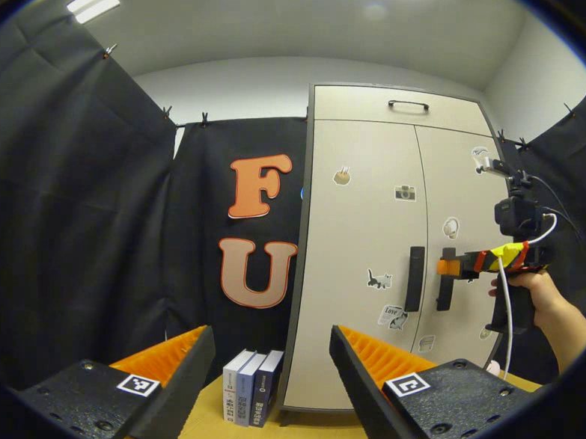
Query: How far is pixel (364, 113) from where the picture was taken? Round it. Don't use digits.
Result: Fifty-five centimetres.
Query: How far is the closed shoe cabinet at (366, 164) from where the picture was taken? Round it. Don't use digits.
Result: Fifty-two centimetres.
Query: How far is pixel (156, 120) from where the picture was taken? Round it. Don't use digits.
Result: Ninety-four centimetres.
Query: How far is pixel (139, 66) from where the picture was taken? Round it. Don't use digits.
Result: One hundred seventy-four centimetres.
Query: How far is pixel (195, 117) from where the picture was taken? Round it. Don't use digits.
Result: One hundred twenty-two centimetres.
